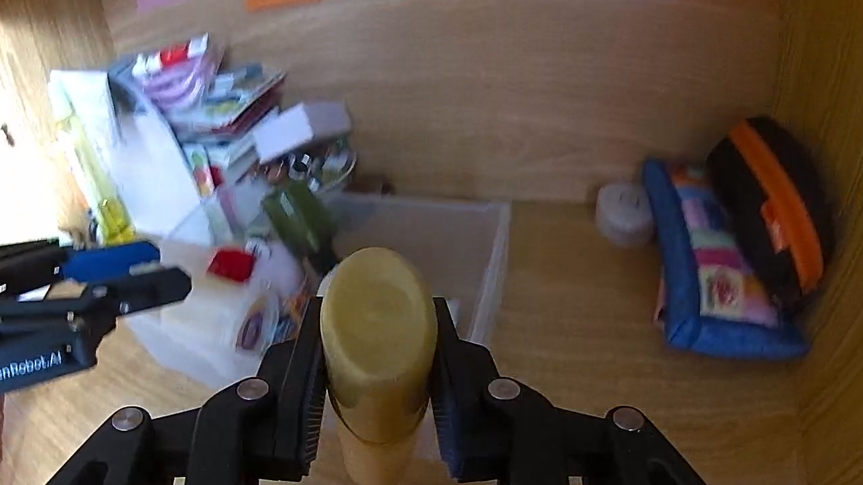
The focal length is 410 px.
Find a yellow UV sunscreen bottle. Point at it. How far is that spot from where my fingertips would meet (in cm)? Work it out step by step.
Where the fingertips would meet: at (376, 321), depth ≈ 12.9 cm
Yellow UV sunscreen bottle: at (378, 354), depth ≈ 8.9 cm
Ahead = object depth - fingertip depth = 8.9 - 12.9 = -4.0 cm
Right of the fingertips ≈ 0.0 cm
Down from the fingertips ≈ -0.4 cm
Distance = √(ahead² + right² + down²) = √((-4.0)² + 0.0² + (-0.4)²) = 4.0 cm
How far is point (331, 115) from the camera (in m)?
0.391
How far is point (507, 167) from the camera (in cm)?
38.7
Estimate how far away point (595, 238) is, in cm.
33.3
